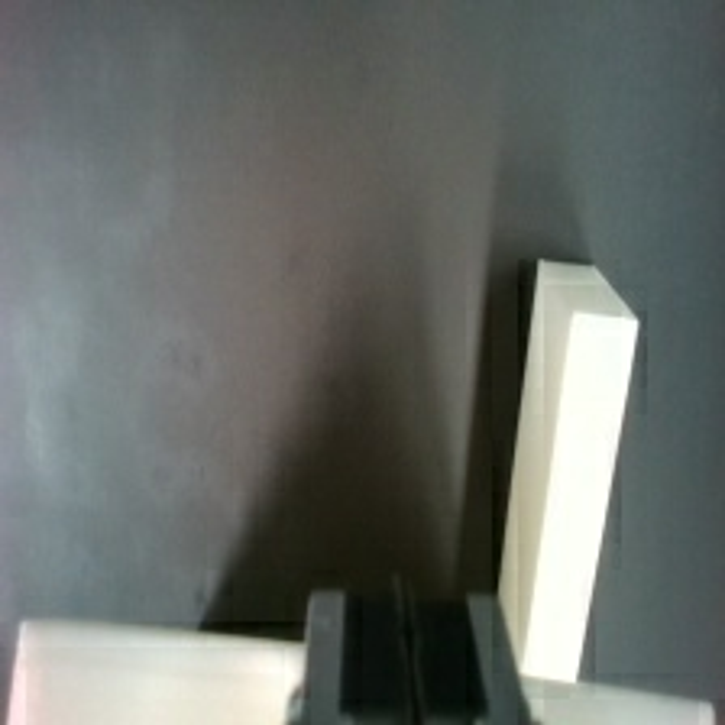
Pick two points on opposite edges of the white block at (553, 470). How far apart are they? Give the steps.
Physical size: about 3.3 cm
Edges: (516, 466), (609, 478)
Size in pixels = sqrt((609 - 516)^2 + (478 - 466)^2) = 94 px
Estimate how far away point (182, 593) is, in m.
0.207
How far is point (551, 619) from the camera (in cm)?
17.7
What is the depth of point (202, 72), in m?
0.163
